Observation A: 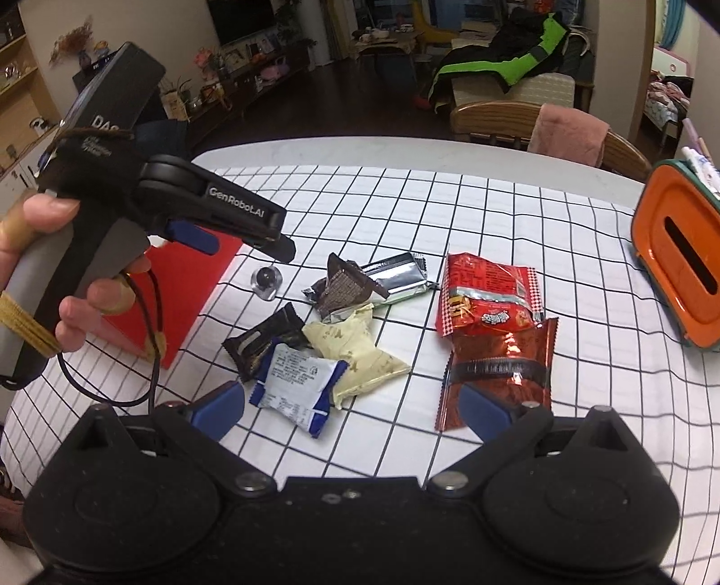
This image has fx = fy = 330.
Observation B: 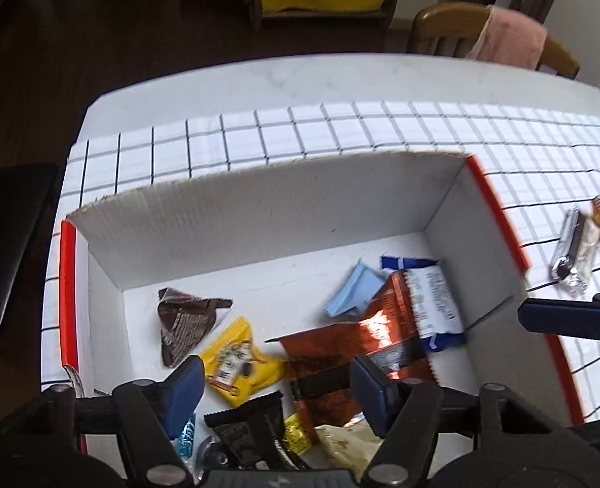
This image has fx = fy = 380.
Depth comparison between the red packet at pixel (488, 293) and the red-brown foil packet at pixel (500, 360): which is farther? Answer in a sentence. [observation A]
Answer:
The red packet sits farther back.
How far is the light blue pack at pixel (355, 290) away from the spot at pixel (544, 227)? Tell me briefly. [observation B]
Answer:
Straight line: 25.8 centimetres.
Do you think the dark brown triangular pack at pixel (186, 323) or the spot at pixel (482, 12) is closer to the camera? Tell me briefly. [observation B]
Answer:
The dark brown triangular pack at pixel (186, 323).
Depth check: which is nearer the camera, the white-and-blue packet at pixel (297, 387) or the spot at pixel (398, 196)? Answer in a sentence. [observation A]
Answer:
Pretty sure it's the white-and-blue packet at pixel (297, 387).
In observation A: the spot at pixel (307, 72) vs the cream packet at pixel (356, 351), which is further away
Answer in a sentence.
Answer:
The spot at pixel (307, 72), it's more distant.
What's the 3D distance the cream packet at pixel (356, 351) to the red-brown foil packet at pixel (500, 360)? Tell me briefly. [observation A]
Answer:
Straight line: 10.7 centimetres.
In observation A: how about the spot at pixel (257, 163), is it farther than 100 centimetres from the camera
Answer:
nope
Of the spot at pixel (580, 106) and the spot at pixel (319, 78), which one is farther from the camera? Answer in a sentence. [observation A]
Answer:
The spot at pixel (319, 78), it's more distant.
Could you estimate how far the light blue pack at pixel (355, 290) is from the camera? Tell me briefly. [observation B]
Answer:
Roughly 27.9 centimetres.
